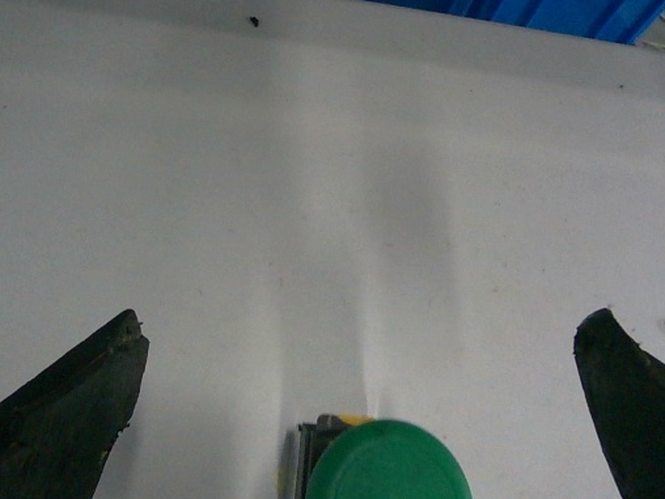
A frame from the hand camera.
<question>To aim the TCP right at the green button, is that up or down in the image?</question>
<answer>down</answer>
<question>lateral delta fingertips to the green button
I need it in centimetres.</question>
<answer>0.6 cm to the right</answer>
